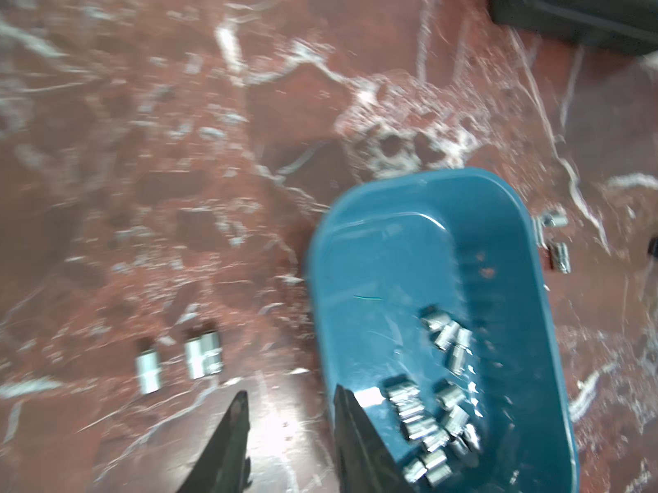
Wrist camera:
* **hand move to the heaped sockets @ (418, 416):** 10 cm right, 13 cm down and 8 cm forward
